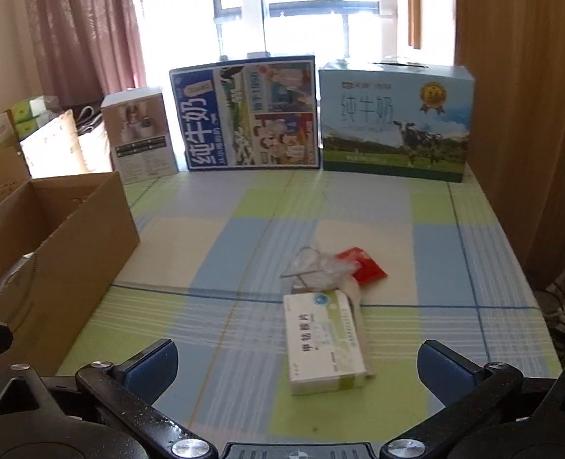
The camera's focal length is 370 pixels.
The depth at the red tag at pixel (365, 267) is 0.449 m.
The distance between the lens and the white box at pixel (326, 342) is 0.352 m.
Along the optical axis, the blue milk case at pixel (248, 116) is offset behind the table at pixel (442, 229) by 0.146 m.
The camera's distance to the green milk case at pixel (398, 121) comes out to 0.605 m.
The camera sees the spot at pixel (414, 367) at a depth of 0.339 m.
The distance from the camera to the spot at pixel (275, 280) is 0.468 m.
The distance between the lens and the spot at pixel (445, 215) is 0.552 m.
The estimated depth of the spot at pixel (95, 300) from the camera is 0.449 m.
